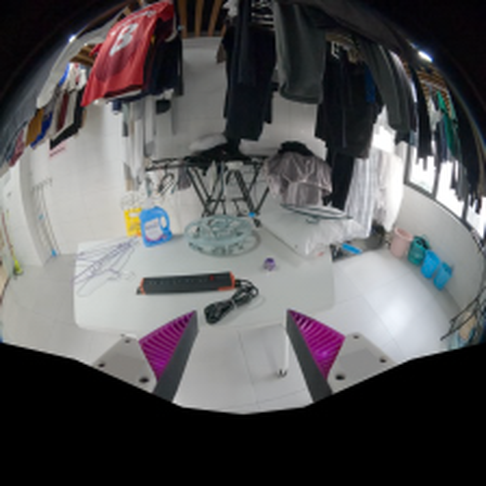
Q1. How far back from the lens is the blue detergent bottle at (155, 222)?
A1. 82.4 cm

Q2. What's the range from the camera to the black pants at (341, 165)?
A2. 145.4 cm

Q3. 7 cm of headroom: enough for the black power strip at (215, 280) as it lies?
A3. yes

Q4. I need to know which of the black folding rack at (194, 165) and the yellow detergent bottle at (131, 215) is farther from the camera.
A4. the yellow detergent bottle

